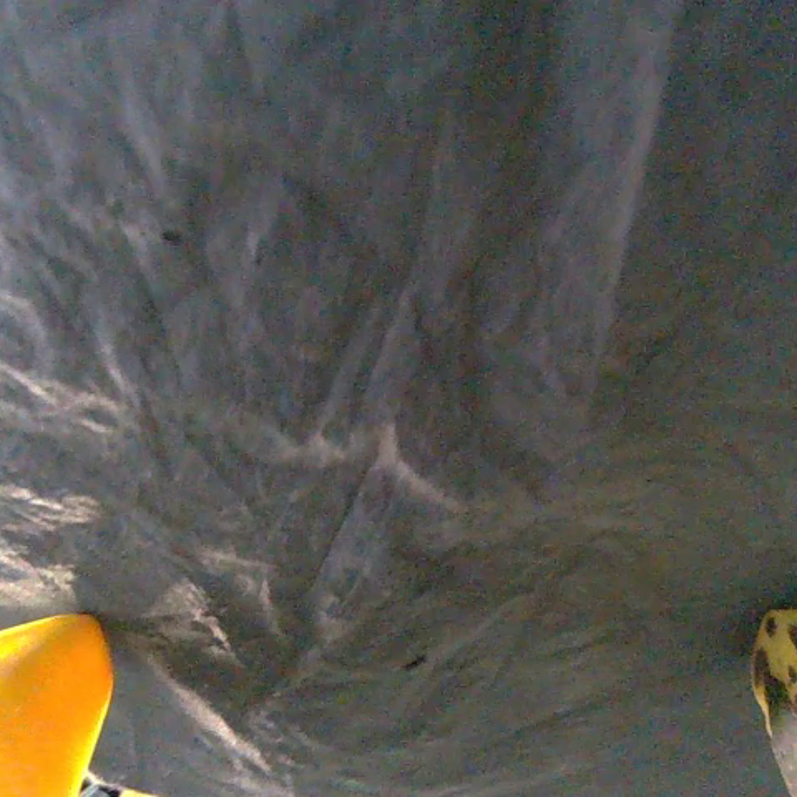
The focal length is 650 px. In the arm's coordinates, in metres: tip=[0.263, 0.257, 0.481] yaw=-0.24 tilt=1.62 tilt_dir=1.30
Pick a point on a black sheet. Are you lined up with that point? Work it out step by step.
Black sheet: at (427, 367)
Going straight down, the gripper lands at: (429, 646)
Offset right in the image ≈ 0.026 m
Offset up in the image ≈ -0.004 m
Image right, in the arm's axes = (cos(yaw), sin(yaw)) = (cos(-0.24), sin(-0.24)) = (0.971, -0.238)
Image up, in the arm's axes = (-sin(yaw), cos(yaw)) = (0.238, 0.971)
Move = offset right × image right + offset up × image up = 0.026 × (0.971, -0.238) + (-0.004) × (0.238, 0.971) = (0.024, -0.010) m
New position = tip + move = (0.263, 0.257) + (0.024, -0.010) = (0.287, 0.247) m
Distance to move = √(0.024² + (-0.010)²) = 0.026 m
Lined up (within 0.02 m)? 0.026 ≥ 0.02, so no
